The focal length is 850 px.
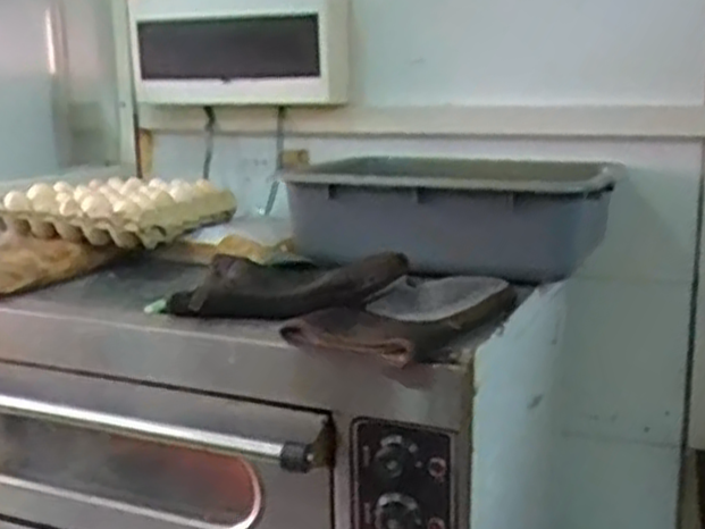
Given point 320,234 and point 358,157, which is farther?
point 358,157

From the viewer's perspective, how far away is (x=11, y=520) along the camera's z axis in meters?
1.28

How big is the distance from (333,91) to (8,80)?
2.247 feet

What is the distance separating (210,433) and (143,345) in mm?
149

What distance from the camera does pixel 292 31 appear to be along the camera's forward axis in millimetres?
1512

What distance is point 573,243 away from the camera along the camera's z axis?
1359mm

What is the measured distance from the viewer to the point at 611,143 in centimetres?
154.1

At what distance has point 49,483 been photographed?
123.4cm

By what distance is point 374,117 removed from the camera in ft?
5.43

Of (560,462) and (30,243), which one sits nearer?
(30,243)

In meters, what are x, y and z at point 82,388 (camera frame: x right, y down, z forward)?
(-0.366, 0.168, 1.172)

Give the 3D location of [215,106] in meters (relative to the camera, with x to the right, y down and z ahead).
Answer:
(-0.274, -0.317, 1.720)

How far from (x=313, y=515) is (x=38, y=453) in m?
0.44

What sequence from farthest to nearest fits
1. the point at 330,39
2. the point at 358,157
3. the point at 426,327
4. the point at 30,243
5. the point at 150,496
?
the point at 358,157 → the point at 330,39 → the point at 30,243 → the point at 150,496 → the point at 426,327

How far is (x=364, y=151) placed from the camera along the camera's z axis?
5.597 ft

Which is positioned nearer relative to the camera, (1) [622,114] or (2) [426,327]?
(2) [426,327]

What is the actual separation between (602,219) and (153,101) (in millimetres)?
940

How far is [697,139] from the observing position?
1.48 meters

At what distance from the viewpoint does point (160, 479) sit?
1.14 metres

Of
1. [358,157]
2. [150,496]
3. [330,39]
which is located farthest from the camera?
[358,157]

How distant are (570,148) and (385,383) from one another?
0.82 meters

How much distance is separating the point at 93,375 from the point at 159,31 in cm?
77.6

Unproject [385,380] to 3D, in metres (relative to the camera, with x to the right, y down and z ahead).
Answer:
(0.035, 0.125, 0.914)
